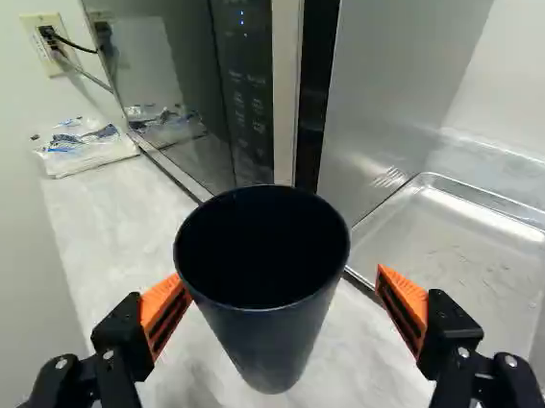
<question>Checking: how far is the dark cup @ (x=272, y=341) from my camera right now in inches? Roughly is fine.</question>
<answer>Approx. 4 inches</answer>
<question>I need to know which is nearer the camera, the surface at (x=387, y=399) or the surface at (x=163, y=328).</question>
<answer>The surface at (x=163, y=328)</answer>
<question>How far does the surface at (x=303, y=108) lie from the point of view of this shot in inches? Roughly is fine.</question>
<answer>Approx. 6 inches</answer>
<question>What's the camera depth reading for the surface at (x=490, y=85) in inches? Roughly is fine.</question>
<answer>Approx. 14 inches</answer>
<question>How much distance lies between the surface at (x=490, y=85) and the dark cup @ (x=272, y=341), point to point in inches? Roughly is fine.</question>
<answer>Approx. 20 inches</answer>
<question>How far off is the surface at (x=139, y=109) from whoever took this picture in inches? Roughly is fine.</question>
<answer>Approx. 15 inches</answer>
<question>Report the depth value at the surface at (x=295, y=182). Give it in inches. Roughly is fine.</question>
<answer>Approx. 7 inches</answer>
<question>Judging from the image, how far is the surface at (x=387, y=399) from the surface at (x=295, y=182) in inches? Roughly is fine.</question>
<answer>Approx. 8 inches</answer>
